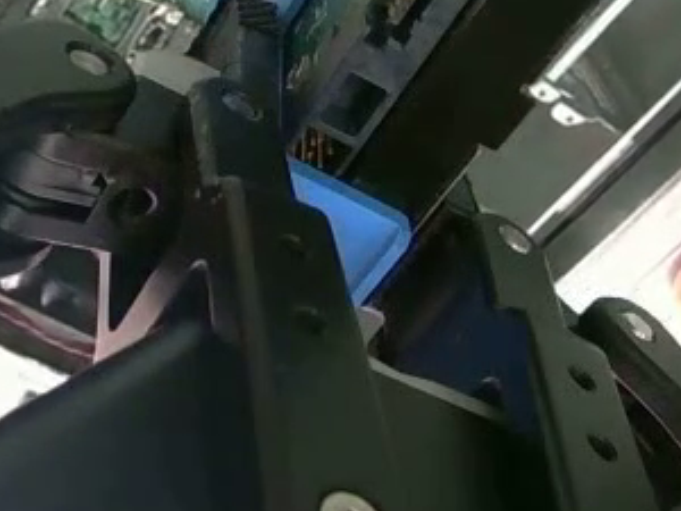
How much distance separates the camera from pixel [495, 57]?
0.121 m
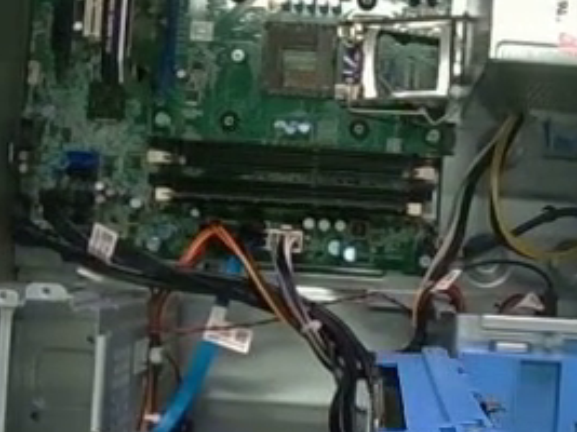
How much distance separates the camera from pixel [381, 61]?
0.491 m
